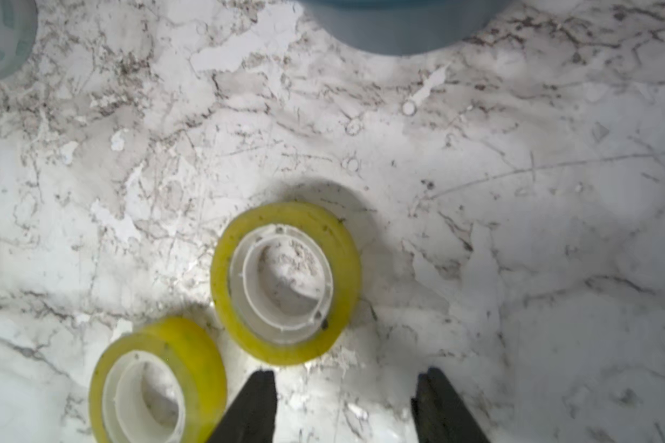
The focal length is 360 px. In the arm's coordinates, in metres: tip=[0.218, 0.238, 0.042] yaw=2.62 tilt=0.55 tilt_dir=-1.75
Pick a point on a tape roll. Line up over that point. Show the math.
Tape roll: pixel (285, 329)
Going straight down, the gripper lands at: (368, 350)
Error right in the picture ≈ -0.027 m
Error up in the picture ≈ 0.009 m
Picture right, in the arm's axes = (cos(yaw), sin(yaw)) = (cos(2.62), sin(2.62)) = (-0.867, 0.498)
Picture up, in the arm's axes = (-sin(yaw), cos(yaw)) = (-0.498, -0.867)
Move = error right × picture right + error up × picture up = -0.027 × (-0.867, 0.498) + 0.009 × (-0.498, -0.867) = (0.019, -0.021) m
Target = tip + move = (0.218, 0.238) + (0.019, -0.021) = (0.237, 0.217) m
Distance to move = √(0.019² + (-0.021)²) = 0.028 m
Lined up before the move (within 0.02 m)? 0.028 ≥ 0.02, so no
